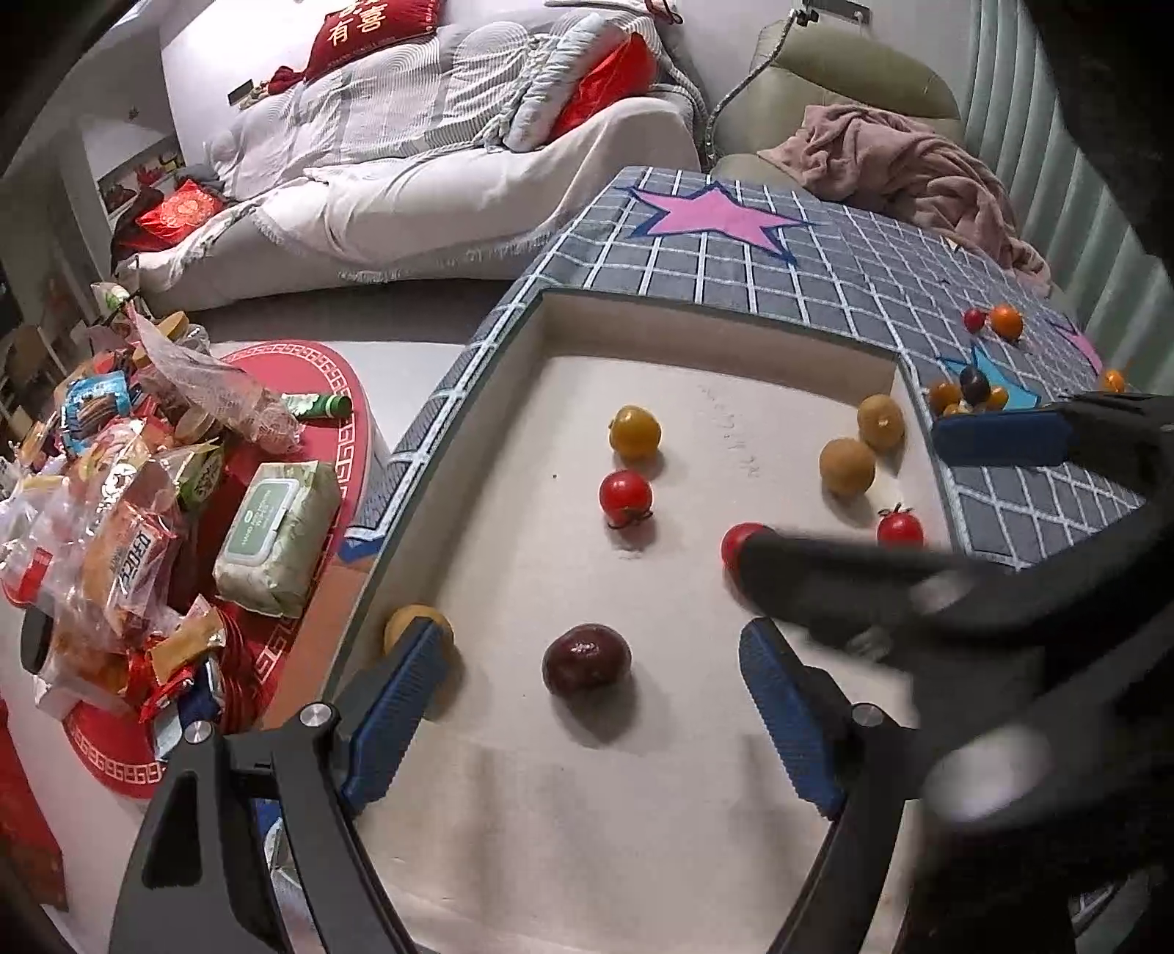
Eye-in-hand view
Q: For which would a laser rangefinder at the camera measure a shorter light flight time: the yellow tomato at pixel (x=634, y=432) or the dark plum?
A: the dark plum
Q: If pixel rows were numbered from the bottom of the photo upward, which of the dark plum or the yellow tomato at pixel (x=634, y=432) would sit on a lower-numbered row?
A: the dark plum
